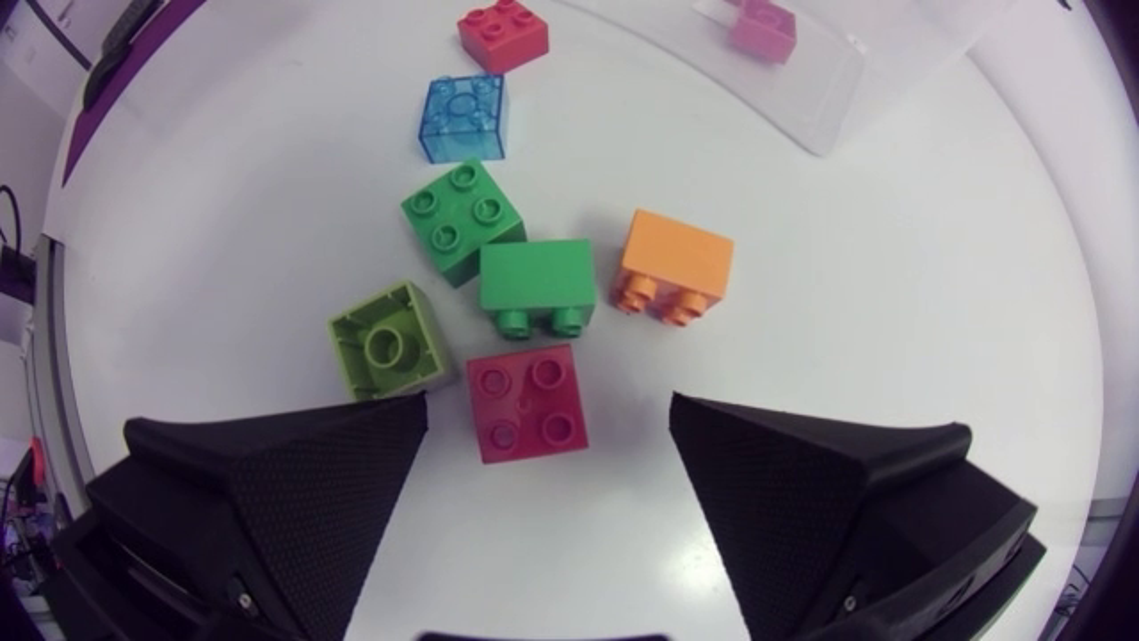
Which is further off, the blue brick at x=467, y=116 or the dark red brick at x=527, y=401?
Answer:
The more distant is the blue brick.
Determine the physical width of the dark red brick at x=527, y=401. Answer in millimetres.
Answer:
Roughly 32 mm.
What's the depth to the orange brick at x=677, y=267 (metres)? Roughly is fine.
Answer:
It's about 0.11 m away.
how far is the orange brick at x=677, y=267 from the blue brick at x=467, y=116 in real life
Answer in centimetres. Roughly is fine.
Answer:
Roughly 9 cm in a straight line.
